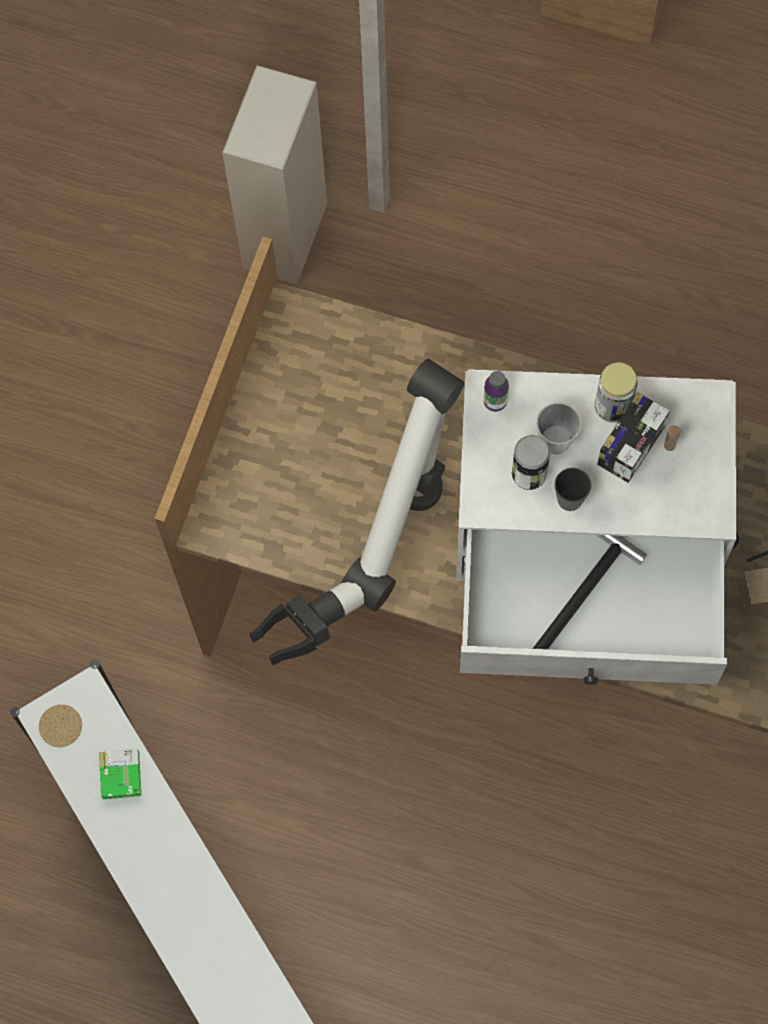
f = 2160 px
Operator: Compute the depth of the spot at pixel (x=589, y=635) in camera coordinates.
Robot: Approx. 4.11 m.
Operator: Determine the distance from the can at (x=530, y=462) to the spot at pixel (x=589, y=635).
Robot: Approx. 0.39 m.
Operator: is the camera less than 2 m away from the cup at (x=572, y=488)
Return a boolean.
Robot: False
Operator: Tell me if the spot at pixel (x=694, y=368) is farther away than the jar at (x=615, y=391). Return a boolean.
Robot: True
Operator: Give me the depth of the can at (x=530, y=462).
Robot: Approx. 3.93 m.
